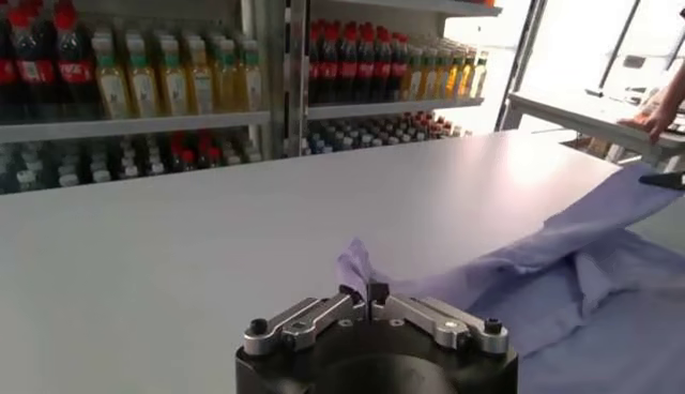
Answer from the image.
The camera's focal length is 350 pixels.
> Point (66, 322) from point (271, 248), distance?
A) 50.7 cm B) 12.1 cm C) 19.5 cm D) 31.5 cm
C
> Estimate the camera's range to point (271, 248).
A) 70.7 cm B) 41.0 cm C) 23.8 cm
B
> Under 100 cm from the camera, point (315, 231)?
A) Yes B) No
A
